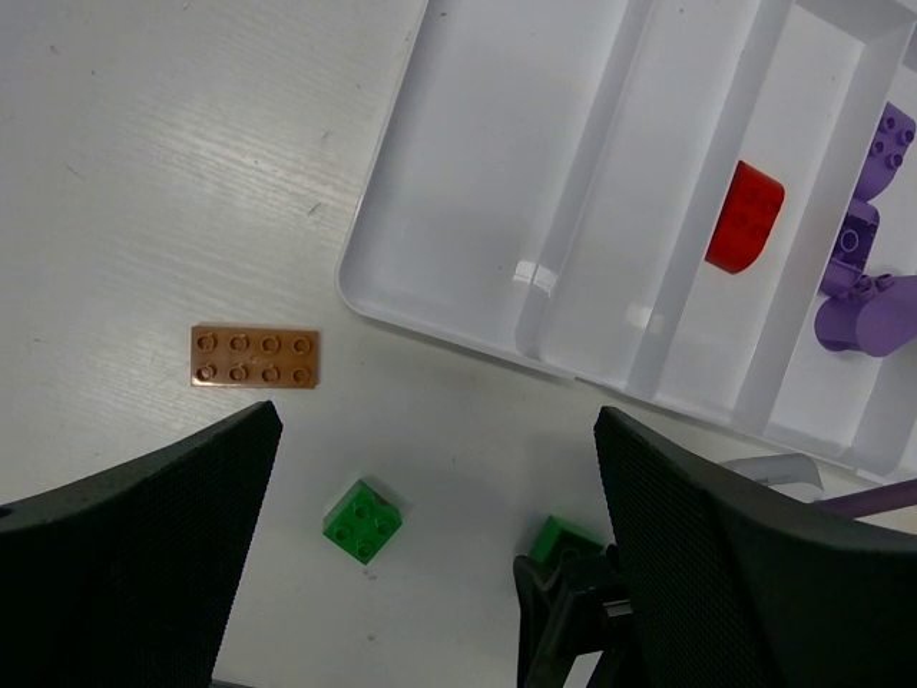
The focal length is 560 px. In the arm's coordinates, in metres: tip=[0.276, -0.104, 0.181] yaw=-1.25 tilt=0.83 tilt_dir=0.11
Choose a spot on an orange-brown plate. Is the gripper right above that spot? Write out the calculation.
Orange-brown plate: at (254, 357)
Spot straight below the gripper: (382, 356)
Error right in the picture ≈ -0.068 m
Error up in the picture ≈ 0.002 m
Picture right, in the arm's axes = (cos(yaw), sin(yaw)) = (cos(-1.25), sin(-1.25)) = (0.315, -0.949)
Picture up, in the arm's axes = (-sin(yaw), cos(yaw)) = (0.949, 0.315)
Move = error right * picture right + error up * picture up = -0.068 * (0.315, -0.949) + 0.002 * (0.949, 0.315) = (-0.020, 0.065) m
Target = tip + move = (0.276, -0.104) + (-0.020, 0.065) = (0.256, -0.039) m
Distance to move = sqrt((-0.020)^2 + 0.065^2) = 0.068 m
Lined up (within 0.02 m)? 0.068 >= 0.02, so no
